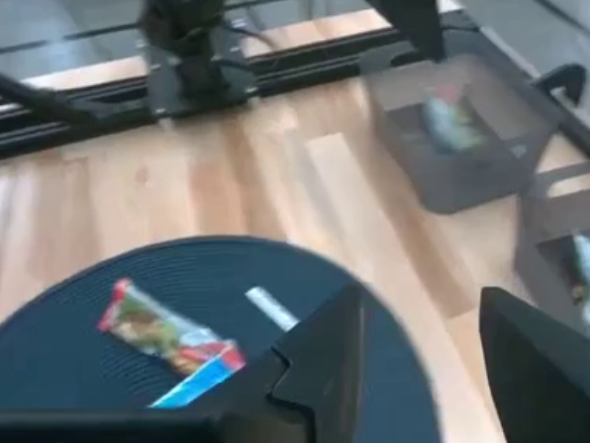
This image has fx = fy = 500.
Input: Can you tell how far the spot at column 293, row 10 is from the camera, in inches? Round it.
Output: 107 in
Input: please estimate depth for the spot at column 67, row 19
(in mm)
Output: 3016 mm
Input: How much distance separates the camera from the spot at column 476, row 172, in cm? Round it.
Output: 44 cm
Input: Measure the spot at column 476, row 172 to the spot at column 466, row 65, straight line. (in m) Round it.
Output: 0.20 m
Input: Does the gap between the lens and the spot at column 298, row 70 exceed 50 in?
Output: no
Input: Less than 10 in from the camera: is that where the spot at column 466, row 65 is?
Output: no
